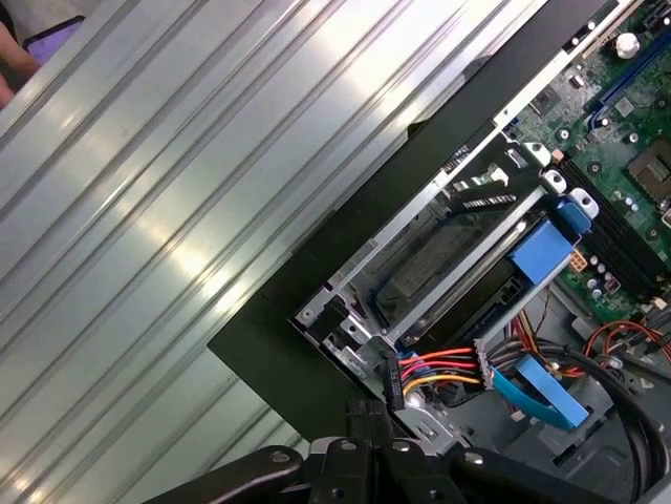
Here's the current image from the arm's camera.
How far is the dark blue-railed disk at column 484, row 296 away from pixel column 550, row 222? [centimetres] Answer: It comes to 4.8 centimetres.
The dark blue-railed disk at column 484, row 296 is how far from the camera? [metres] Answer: It's 0.208 metres away.
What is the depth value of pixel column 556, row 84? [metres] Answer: About 0.335 metres.
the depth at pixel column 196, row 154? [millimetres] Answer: The camera is 350 millimetres from pixel column 196, row 154.
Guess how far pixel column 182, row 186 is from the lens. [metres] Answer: 0.352 metres, roughly.
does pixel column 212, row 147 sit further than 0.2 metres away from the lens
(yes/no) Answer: Yes
